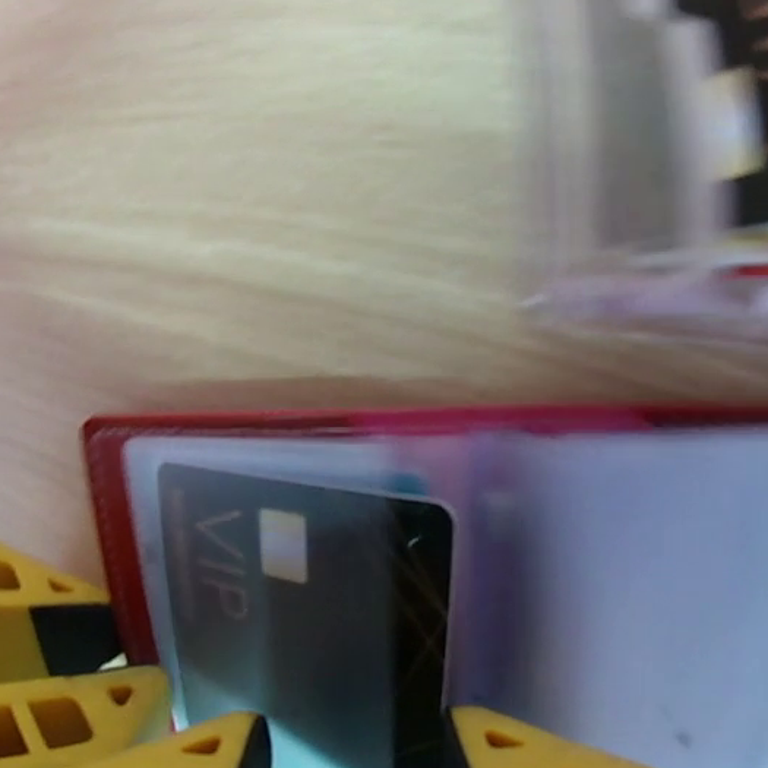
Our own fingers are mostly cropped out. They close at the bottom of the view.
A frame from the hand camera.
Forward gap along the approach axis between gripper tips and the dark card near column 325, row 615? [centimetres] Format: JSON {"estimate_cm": 1.3}
